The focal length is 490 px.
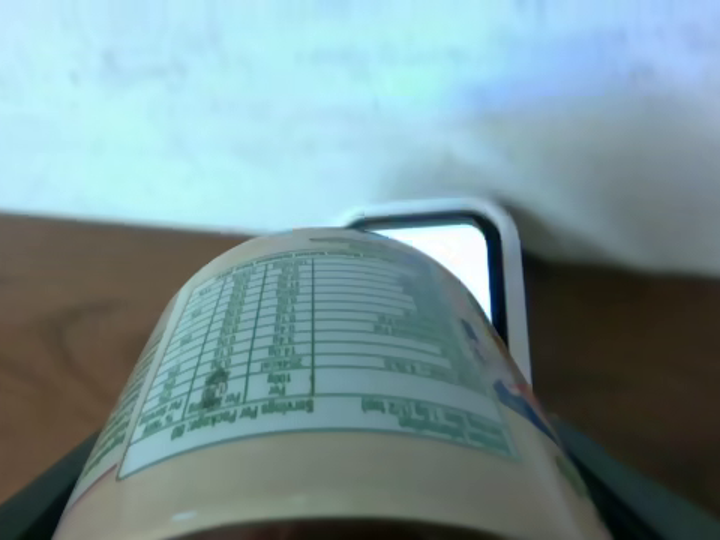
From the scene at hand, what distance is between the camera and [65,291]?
37.2 cm

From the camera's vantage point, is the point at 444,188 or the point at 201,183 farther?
the point at 201,183

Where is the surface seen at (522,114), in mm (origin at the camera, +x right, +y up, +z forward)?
(69, 67, 217)

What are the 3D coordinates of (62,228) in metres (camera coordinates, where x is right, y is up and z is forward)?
(-0.271, 0.037, 0.416)

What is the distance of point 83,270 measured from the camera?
380mm

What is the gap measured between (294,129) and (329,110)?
0.083 ft

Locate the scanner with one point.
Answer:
(444, 249)

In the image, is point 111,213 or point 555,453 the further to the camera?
point 111,213

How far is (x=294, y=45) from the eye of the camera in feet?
0.686

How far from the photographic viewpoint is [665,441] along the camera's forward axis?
23.9 centimetres

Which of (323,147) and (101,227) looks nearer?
(323,147)

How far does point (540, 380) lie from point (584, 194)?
0.320 feet

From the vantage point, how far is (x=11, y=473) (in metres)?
0.294

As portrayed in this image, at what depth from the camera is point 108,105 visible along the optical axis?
0.878 feet

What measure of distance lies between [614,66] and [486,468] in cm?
18.7

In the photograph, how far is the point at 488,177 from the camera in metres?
0.255

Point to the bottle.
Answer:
[317, 392]

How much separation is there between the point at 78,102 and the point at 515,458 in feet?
1.004

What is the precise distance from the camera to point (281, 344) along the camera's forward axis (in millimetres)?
61
